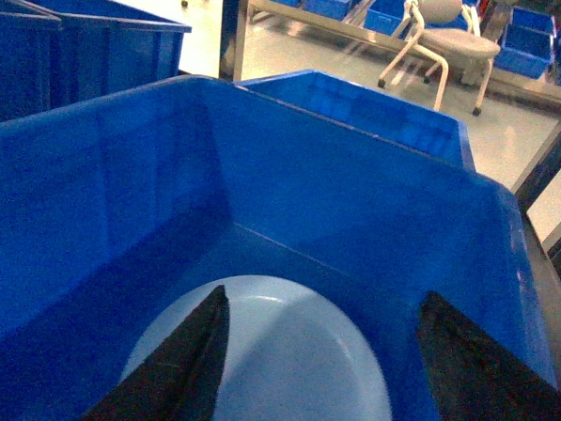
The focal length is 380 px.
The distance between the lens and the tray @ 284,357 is 32.2 cm.
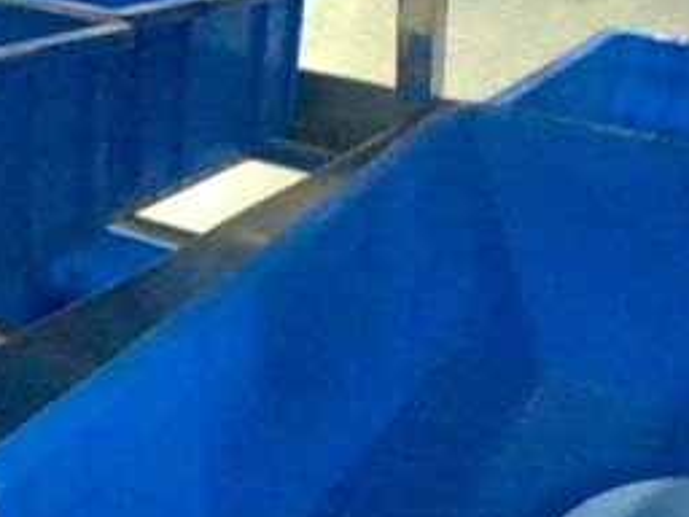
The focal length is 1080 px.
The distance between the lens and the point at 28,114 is 74.5 cm.
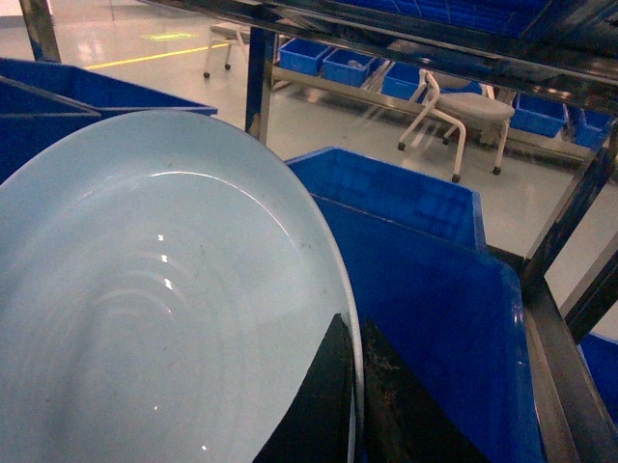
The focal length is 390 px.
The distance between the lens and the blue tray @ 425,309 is 43.1 cm.
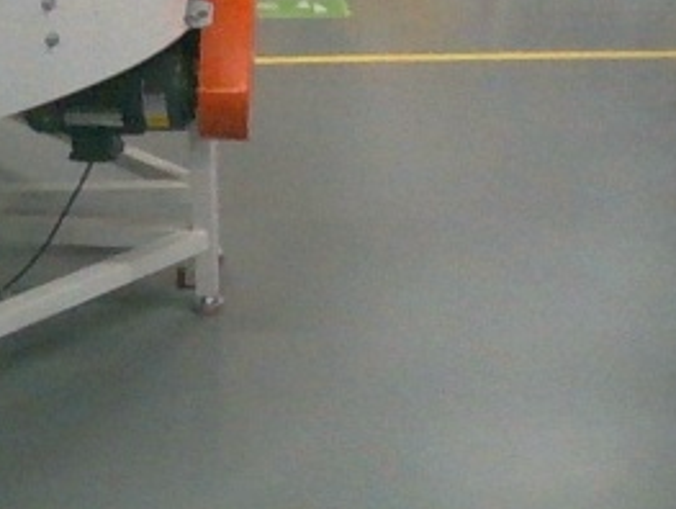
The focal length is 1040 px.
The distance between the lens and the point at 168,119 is 167.9 cm.
